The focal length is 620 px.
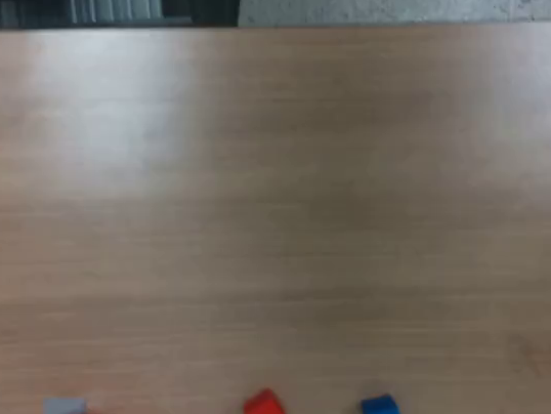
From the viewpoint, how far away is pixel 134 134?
49.3 cm

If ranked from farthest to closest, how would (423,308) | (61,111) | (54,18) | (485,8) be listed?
(485,8)
(54,18)
(423,308)
(61,111)

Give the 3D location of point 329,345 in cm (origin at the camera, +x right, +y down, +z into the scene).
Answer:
(4.5, 11.5, 51.8)

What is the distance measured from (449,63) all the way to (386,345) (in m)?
0.24

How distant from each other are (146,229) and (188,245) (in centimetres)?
3.6

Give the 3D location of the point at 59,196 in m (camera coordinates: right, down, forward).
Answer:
(-0.170, -0.008, 0.492)

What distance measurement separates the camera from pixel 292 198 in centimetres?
50.7

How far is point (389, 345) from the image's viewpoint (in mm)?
522

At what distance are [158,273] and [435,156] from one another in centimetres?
24.4

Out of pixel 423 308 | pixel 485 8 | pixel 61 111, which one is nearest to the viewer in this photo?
pixel 61 111

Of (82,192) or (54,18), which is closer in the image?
(82,192)

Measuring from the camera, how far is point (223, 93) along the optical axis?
1.630 ft

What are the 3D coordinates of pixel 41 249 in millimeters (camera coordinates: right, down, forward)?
(-185, 34, 493)

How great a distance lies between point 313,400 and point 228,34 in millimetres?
305

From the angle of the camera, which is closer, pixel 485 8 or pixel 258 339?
pixel 258 339

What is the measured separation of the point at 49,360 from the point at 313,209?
245mm

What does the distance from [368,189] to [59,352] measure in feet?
0.92

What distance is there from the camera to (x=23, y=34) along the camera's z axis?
481 millimetres

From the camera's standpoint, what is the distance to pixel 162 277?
50.3cm

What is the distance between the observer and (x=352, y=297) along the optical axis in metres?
0.52

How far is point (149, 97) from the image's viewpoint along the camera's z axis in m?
0.49

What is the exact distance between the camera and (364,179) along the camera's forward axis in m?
0.51
